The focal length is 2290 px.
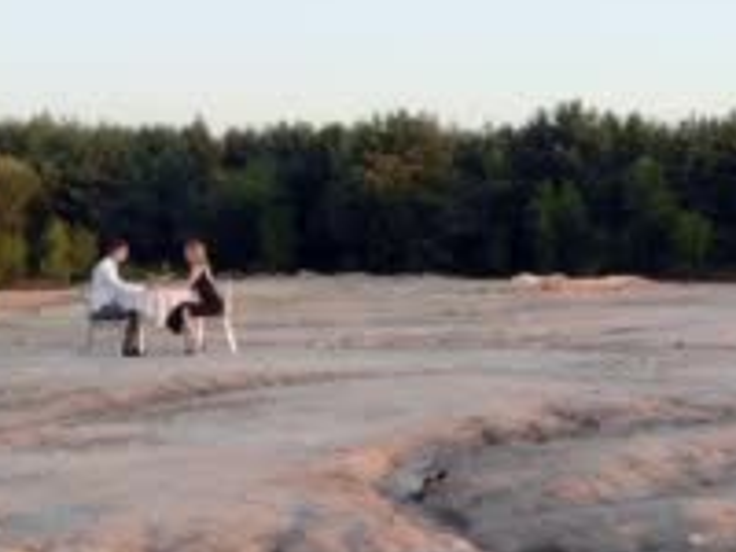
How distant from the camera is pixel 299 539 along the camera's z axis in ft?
37.3

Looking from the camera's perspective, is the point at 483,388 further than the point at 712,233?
No

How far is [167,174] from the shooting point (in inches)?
2044

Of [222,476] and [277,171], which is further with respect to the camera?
[277,171]

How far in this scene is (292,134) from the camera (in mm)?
52493

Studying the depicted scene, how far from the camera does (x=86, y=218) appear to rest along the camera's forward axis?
52277 mm

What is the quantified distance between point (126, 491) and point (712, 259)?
33.5 meters

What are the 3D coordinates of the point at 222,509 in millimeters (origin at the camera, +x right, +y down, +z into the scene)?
(-742, 1197, 11800)

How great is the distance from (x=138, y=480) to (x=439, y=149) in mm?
36327

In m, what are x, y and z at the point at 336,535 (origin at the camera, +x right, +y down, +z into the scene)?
(-0.15, 1.30, 11.49)

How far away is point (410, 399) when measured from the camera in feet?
52.6

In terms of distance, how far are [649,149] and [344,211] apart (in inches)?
261

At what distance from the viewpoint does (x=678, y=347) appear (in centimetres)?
2102

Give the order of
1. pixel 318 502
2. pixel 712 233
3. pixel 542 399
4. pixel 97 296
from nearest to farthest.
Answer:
1. pixel 318 502
2. pixel 542 399
3. pixel 97 296
4. pixel 712 233

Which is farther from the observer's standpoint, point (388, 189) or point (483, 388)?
point (388, 189)

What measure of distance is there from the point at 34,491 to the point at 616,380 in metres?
6.05

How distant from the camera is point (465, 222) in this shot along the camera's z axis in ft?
156

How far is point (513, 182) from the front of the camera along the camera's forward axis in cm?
4767

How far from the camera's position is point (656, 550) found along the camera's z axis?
1113 cm

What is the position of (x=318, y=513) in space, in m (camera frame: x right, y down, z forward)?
(-0.25, 1.23, 11.88)

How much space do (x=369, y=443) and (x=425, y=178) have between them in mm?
34320

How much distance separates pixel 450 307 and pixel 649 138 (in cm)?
1748

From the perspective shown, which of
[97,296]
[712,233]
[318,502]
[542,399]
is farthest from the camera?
[712,233]
